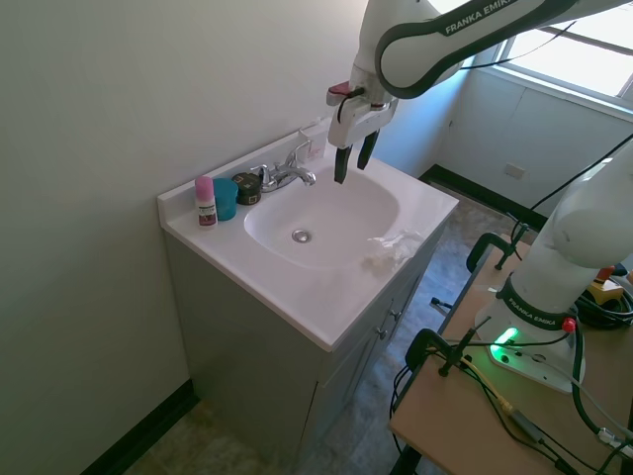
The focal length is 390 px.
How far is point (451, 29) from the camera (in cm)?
49.8
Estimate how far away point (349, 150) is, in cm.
73.8
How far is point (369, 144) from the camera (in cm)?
81.3
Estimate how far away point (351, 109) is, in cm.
65.7
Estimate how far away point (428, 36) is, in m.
0.512
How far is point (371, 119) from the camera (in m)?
0.731
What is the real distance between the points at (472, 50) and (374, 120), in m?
0.260
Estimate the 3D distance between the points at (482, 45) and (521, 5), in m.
0.056
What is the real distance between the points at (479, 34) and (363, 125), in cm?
26.0
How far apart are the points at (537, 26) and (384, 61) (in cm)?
19.1
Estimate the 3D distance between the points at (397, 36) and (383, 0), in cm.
10.6
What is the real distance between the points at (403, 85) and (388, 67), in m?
0.032
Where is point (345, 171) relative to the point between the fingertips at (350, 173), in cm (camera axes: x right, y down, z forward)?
-1.5, 0.5, -5.4
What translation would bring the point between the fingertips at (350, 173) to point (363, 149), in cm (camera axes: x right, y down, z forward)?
2.8, -5.1, 0.2
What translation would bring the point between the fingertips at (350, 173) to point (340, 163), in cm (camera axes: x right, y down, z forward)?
-2.5, -0.9, -6.5
